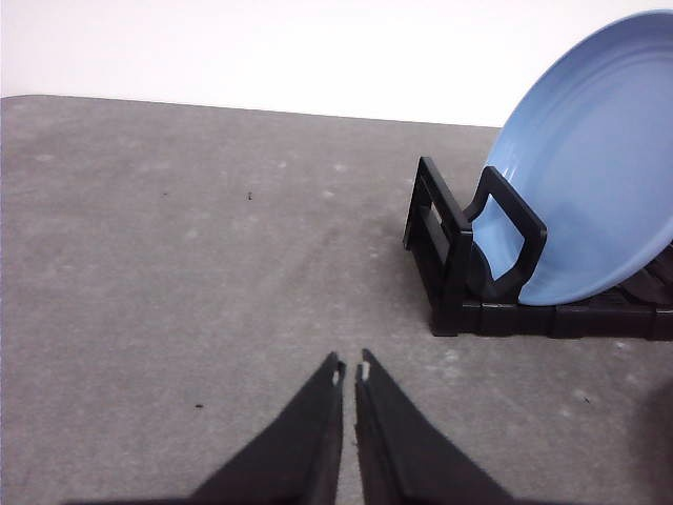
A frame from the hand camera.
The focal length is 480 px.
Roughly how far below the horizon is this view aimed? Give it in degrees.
32
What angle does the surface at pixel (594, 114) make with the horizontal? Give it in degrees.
73
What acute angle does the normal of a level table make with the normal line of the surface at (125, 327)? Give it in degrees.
0
